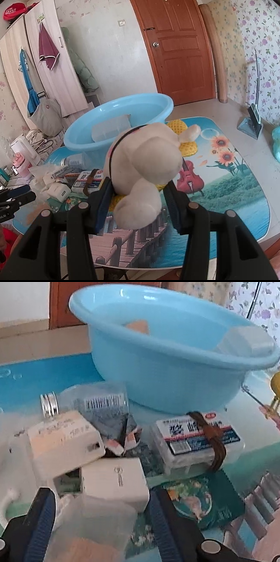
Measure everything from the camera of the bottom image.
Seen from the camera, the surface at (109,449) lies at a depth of 7in.
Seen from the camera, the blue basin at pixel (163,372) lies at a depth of 9in.
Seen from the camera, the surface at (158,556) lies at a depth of 7in.
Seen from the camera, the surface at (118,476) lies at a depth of 7in.
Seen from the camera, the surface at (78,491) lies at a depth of 7in.
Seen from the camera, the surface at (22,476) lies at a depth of 8in.
